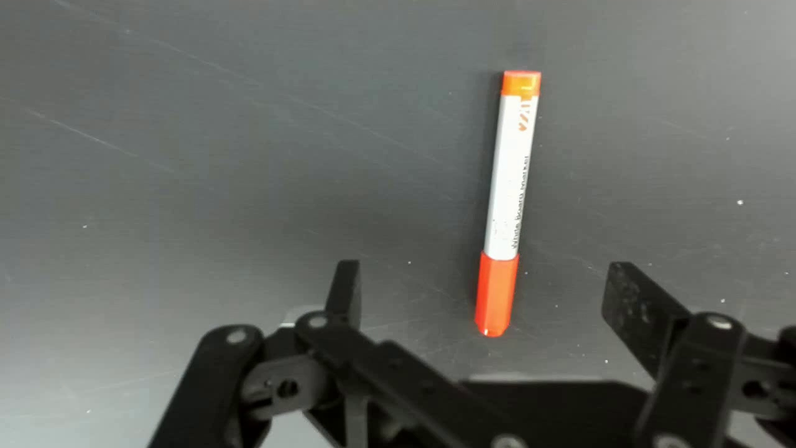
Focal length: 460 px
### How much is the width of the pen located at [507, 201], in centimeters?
1.7 cm

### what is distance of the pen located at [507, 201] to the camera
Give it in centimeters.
21.9 cm

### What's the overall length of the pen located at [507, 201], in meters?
0.140 m

